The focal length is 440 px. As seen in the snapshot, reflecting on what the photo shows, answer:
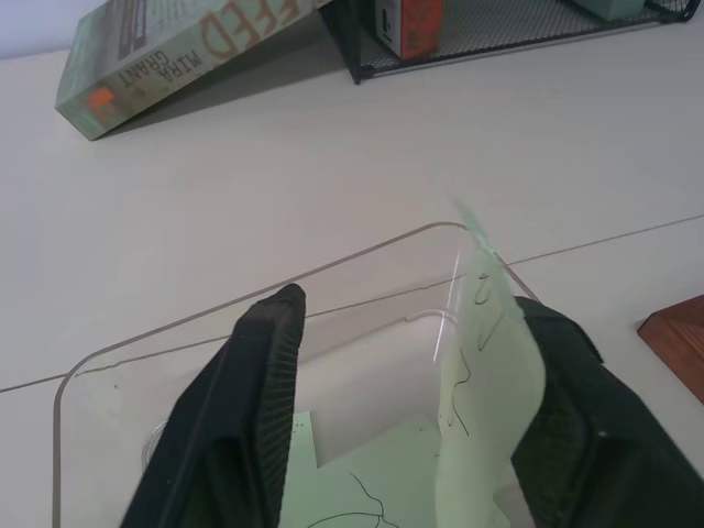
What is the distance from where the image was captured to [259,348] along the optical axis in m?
0.072

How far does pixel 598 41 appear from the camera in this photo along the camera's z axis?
0.366 m

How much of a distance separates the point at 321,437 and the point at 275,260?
9.8 centimetres

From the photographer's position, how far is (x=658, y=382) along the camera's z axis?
168 millimetres

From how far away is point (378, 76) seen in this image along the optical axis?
1.162 ft

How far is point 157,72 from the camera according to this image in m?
0.312

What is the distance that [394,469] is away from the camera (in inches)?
5.89

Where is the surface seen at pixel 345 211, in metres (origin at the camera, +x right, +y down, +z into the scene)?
(-0.004, -0.032, 0.251)

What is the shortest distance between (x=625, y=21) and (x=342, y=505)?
44.3 centimetres

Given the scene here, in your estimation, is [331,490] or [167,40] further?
[167,40]

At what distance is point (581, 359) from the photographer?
0.068 metres

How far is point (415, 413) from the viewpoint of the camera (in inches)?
6.50

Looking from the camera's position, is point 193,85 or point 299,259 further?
point 193,85

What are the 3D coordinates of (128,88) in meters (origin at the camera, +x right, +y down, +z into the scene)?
(-0.166, -0.132, 0.313)

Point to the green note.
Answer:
(484, 362)

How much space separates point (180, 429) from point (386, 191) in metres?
0.214

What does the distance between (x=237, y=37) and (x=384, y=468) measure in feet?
0.991
